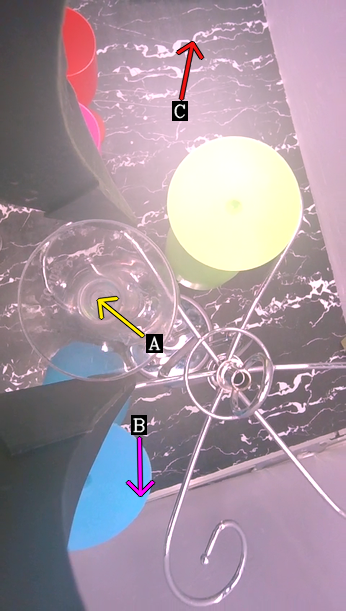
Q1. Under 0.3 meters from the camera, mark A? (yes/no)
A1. yes

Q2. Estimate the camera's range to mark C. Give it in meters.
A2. 0.529

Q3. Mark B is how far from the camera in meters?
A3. 0.171

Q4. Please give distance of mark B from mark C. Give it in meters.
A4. 0.662

